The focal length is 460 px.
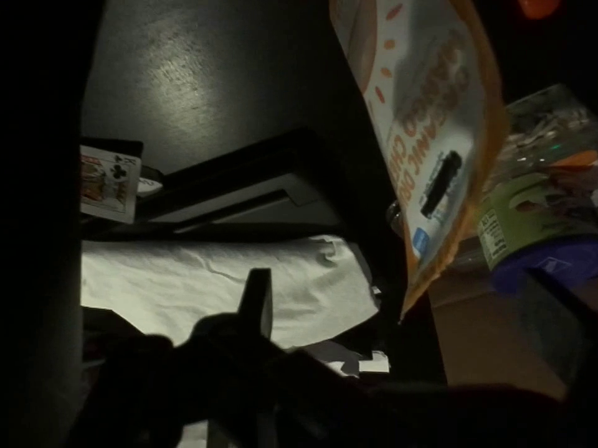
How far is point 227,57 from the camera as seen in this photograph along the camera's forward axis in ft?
1.072

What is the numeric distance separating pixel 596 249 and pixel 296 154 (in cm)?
24.0

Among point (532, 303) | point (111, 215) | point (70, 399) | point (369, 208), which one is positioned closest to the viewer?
point (532, 303)

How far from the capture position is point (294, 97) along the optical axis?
359 mm

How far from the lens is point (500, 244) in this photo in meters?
0.331

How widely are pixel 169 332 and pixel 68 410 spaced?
298 mm

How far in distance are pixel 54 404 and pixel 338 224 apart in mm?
303

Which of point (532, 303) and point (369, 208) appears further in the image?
point (369, 208)

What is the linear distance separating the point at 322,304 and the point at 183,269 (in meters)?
0.152

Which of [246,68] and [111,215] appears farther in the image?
[111,215]

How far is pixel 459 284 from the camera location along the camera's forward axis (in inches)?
24.90

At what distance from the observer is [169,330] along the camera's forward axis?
0.514 meters

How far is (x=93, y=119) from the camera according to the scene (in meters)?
0.367

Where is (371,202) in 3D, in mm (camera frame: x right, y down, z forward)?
(77, -23, 481)

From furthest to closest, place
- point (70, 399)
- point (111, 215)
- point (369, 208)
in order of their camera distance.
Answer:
point (369, 208)
point (111, 215)
point (70, 399)

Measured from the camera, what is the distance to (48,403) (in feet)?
0.685

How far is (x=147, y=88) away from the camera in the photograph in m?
0.345

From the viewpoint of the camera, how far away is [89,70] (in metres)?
0.328

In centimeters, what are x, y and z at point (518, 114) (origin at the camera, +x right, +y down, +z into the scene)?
(17.6, -8.8, 36.2)

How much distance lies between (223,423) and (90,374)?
2.290 feet

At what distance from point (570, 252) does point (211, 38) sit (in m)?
0.291

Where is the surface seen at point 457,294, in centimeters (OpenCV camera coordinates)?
(22.0, 9.8, 62.6)

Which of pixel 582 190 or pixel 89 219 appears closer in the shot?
pixel 582 190
